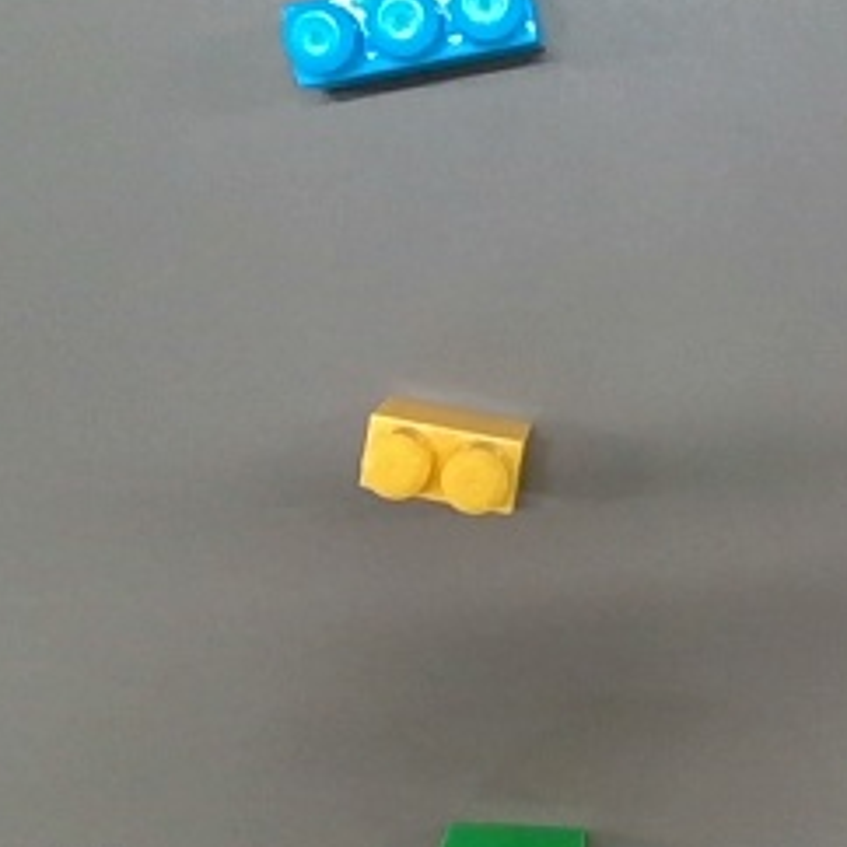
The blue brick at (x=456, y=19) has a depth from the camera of 50.7 centimetres.
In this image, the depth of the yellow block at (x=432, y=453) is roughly 54.3 centimetres.
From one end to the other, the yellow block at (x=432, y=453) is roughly 6.3 centimetres.
